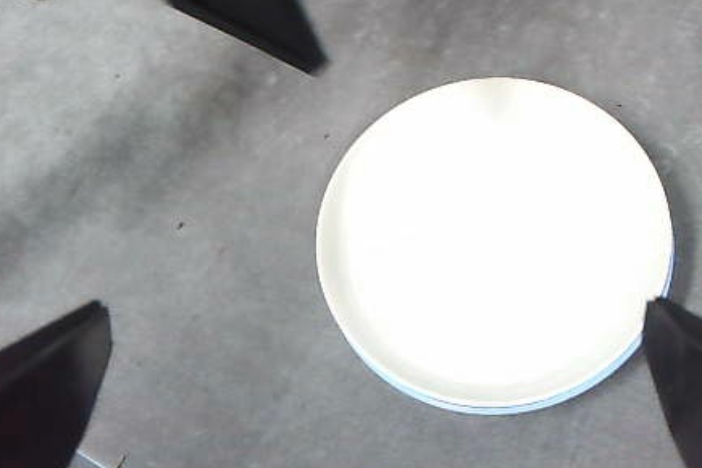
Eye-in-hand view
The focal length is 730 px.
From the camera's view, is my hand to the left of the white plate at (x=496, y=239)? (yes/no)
Yes
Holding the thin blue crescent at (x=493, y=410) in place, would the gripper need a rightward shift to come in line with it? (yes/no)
Yes
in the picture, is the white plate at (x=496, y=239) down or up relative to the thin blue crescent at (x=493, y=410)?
Up
